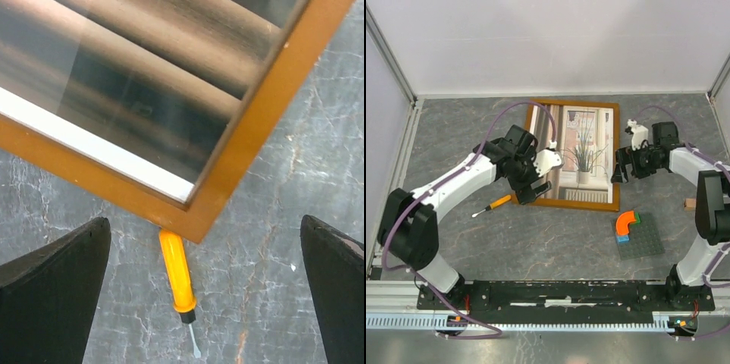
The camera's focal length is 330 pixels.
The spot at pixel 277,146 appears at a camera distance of 21.5 cm.
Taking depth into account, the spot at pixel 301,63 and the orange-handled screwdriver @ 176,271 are 16.8 cm apart.
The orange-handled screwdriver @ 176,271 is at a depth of 25.0 cm.
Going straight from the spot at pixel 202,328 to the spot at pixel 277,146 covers 17.8 cm.
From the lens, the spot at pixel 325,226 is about 12.5 cm away.
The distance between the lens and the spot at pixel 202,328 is 29.1 cm.
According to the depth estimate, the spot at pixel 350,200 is 22.2 cm from the camera.
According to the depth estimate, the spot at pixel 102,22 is 19.3 cm from the camera.
